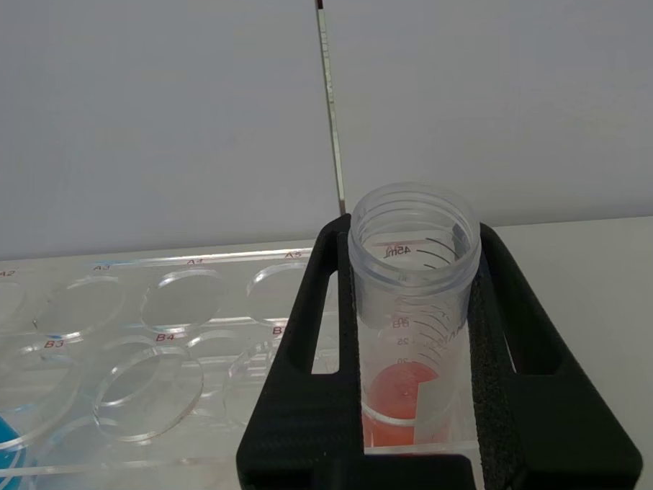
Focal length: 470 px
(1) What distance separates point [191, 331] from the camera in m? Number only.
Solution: 0.255
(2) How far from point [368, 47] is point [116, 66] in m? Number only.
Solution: 0.132
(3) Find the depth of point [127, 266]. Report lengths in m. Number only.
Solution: 0.323
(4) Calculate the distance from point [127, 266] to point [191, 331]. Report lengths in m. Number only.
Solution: 0.096
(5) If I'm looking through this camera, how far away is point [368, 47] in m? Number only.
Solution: 0.241
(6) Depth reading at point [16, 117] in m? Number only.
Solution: 0.272
